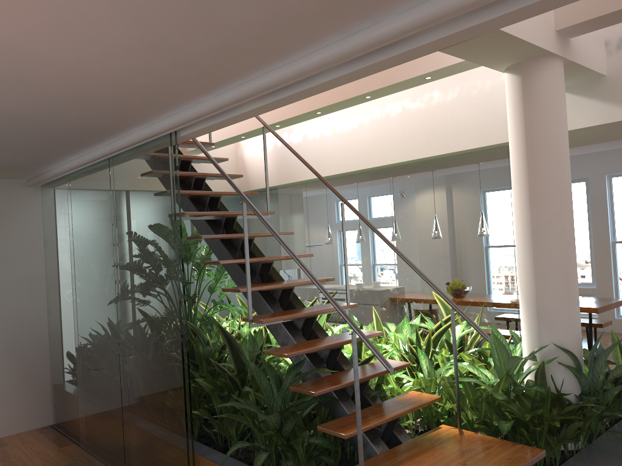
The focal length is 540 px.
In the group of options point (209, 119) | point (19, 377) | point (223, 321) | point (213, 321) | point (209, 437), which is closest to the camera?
point (209, 119)

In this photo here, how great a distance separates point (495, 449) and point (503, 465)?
18 cm

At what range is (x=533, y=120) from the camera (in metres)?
3.08

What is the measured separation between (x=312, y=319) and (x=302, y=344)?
0.27 m

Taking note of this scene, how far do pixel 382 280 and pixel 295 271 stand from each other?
1306mm

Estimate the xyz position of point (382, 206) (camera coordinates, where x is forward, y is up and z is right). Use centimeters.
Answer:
(519, 25, 69)

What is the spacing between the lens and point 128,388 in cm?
372

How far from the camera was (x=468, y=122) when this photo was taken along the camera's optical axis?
431 centimetres

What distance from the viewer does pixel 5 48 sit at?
1.91 metres

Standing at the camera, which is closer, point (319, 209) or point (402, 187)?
point (402, 187)

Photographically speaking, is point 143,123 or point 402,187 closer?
point 143,123

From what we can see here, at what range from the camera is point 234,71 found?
2.31 metres

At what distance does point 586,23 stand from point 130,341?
3397 millimetres

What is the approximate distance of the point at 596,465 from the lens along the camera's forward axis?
276 centimetres

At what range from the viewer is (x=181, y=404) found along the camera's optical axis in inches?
125

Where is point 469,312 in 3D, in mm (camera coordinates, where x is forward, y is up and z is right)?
(4527, -671, 1330)

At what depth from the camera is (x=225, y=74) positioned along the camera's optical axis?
91.8 inches

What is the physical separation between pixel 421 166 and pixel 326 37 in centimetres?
301

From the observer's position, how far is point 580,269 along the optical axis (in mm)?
8345

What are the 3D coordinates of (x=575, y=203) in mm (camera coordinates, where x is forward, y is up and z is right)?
(8370, 458, 4110)

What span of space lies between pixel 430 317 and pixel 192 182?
2.39 m

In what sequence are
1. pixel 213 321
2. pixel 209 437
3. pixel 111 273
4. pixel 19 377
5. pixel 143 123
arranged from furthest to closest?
pixel 19 377 > pixel 213 321 > pixel 111 273 > pixel 209 437 > pixel 143 123
